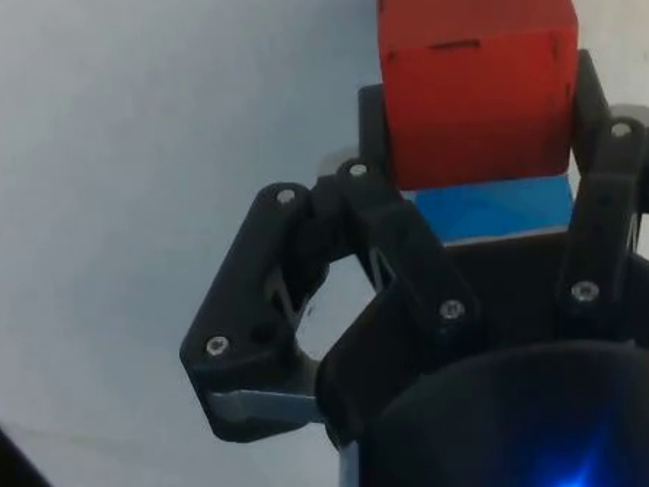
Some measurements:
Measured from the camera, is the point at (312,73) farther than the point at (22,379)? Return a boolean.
false
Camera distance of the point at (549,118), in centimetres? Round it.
20 cm
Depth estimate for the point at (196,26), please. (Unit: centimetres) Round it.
35 cm
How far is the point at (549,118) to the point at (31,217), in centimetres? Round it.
31 cm
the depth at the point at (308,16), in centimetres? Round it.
34 cm
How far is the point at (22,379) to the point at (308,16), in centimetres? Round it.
31 cm
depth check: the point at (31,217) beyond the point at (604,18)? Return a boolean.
true
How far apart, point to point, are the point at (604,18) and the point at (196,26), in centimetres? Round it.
16 cm
